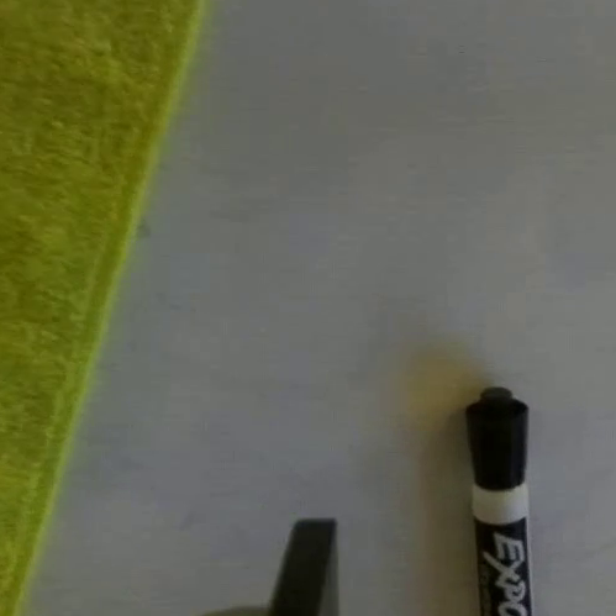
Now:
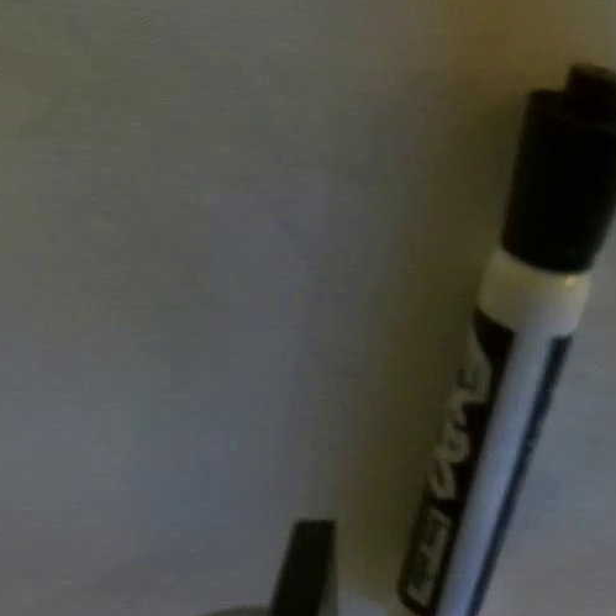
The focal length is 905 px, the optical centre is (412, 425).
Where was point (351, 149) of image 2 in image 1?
[380, 466]
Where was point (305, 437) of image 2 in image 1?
out of view
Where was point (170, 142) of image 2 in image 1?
[289, 496]
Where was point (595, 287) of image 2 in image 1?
[529, 489]
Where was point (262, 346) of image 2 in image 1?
[364, 578]
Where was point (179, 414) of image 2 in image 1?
out of view
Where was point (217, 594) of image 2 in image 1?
out of view
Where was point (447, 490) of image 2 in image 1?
out of view
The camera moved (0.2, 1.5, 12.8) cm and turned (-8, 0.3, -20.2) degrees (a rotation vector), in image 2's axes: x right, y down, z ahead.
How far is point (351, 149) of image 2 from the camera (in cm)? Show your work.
Match in image 1: (380, 466)
Lens distortion: small
Corrected for the turn = (380, 466) rotated by (8, -0.3, 20.2) degrees = (385, 327)
Parallax in y = 327 - 149 = 178 px
Pixels from centre = 327 - 425 = -98 px
Depth = (focal length × move down - pixels from centre × move ahead) / parallax = (905 × 1.5 - (-98) × 12.8) / 178 = (1357.5 - (-1254.4)) / 178 = 2611.9 / 178 = 14.7 cm
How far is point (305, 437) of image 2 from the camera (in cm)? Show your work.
Match in image 1: out of view, so can't triangulate
Estimated depth ≈ 17.9 cm
